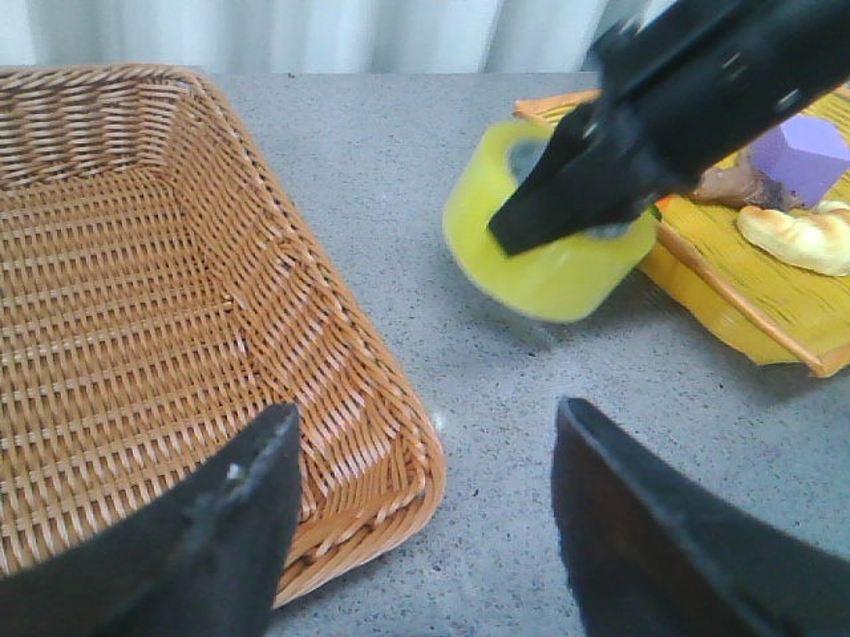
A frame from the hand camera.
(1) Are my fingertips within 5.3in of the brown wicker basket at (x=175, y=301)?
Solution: No
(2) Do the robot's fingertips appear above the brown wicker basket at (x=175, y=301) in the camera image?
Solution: No
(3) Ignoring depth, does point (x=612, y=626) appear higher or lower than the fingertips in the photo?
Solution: Lower
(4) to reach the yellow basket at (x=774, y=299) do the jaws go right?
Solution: Yes
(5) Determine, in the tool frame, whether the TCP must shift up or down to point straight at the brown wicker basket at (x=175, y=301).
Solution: Down
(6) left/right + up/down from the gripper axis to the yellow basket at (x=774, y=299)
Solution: Right by 26.1cm; down by 10.3cm
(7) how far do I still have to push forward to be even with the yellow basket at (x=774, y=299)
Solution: 35.1cm
